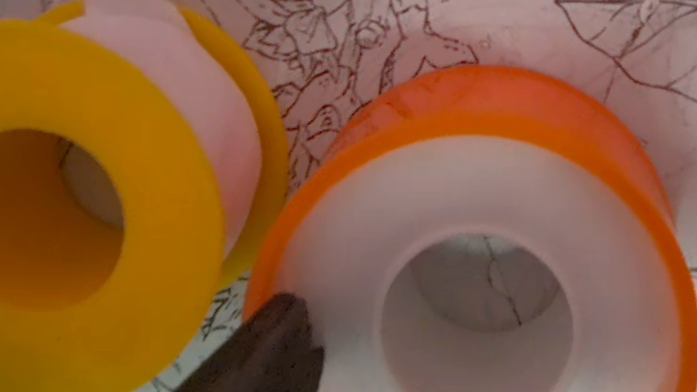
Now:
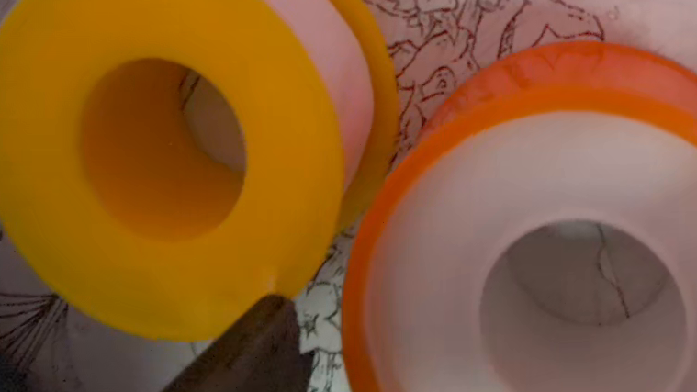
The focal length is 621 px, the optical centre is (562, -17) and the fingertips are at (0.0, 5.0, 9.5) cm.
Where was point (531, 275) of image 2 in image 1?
[431, 292]
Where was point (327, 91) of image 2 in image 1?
[203, 147]
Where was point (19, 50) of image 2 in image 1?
out of view
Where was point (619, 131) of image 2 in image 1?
[497, 150]
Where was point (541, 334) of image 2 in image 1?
[448, 346]
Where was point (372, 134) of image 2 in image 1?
[261, 177]
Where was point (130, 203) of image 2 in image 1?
[4, 275]
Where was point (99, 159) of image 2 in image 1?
out of view
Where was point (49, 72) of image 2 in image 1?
out of view
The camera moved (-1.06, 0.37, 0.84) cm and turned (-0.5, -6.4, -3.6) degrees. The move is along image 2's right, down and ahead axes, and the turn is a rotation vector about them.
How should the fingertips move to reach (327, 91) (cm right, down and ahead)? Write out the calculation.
In image 1: (203, 147)
Lens distortion: small
With the camera's turn undone = (203, 147) rotated by (0.5, 6.4, 3.6) degrees = (282, 113)
Disparity in x = 282 − 327 = -45 px
Pixels from centre = 282 − 562 = -280 px
Depth = (focal length × move right − pixels from centre × move ahead) ÷ disparity = (621 × (-1.06) − (-280) × 0.84) ÷ (-45) = (-658.26 − (-235.2)) ÷ (-45) = -423.06 ÷ (-45) = 9.4 cm
Right of the camera = (x − centre x) × depth ÷ focal length = (327 − 562) × 9.4 ÷ 621 = -3.6 cm
Down from the camera = (y − centre y) × depth ÷ focal length = (91 − (-17)) × 9.4 ÷ 621 = 1.6 cm
Offset = (right, down, depth) − fingertips = (-3.6, 1.6, 9.4) − (0.0, 5.0, 9.5) = (-3.6, -3.4, -0.1) cm
Between the fingers? no
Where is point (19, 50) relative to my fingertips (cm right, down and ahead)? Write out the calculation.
In image 1: out of view, so can't triangulate
Depth ≈ 9.1 cm
Right of the camera = (x − centre x) × depth ÷ focal length = (19 − 562) × 9.1 ÷ 621 = -8.0 cm
Down from the camera = (y − centre y) × depth ÷ focal length = (50 − (-17)) × 9.1 ÷ 621 = 1.0 cm
Offset = (right, down, depth) − fingertips = (-8.0, 1.0, 9.1) − (0.0, 5.0, 9.5) = (-8.0, -4.0, -0.4) cm
Between the fingers? no
